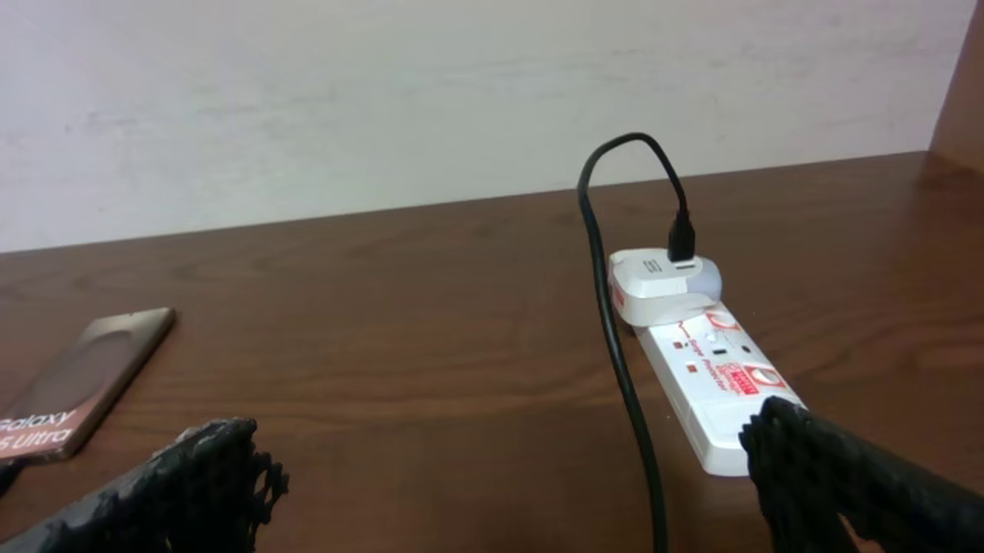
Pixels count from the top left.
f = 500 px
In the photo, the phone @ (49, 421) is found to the left of the gripper.
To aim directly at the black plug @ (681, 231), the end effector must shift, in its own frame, down.
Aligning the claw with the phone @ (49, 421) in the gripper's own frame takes 30.4 centimetres to the left and 16.3 centimetres down.
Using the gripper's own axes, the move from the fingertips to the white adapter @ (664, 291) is 11.5 centimetres to the right, 7.5 centimetres down and 22.3 centimetres forward.
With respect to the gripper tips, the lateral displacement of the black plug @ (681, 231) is 12.7 centimetres to the right.
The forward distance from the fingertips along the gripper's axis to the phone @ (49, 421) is 19.4 centimetres.
